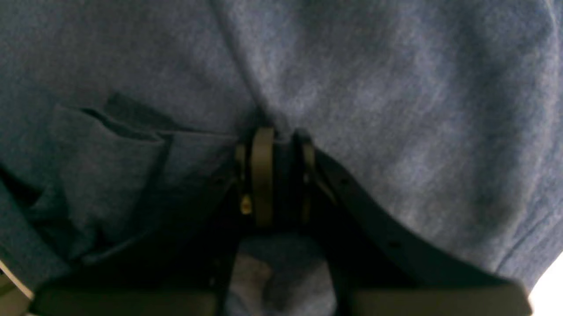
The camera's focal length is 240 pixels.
**I'm trying to figure out how much farther back point [50, 169] is than point [308, 193]. Any idea?**
roughly 2.5 cm

**Give me the range from the camera to the T-shirt at [374, 88].**
roughly 10.9 cm

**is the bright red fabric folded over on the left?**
the fabric is actually a dark bluish grey, not bright red.

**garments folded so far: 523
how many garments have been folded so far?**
523 garments

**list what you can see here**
dark grey fabric, black gripper fingers

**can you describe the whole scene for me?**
a close-up view shows crumpled, dark grey fabric filling almost the whole frame. black gripper fingers reach in from the bottom and meet at the cloth near the middle. small bits of a lighter background show at the lower corners.

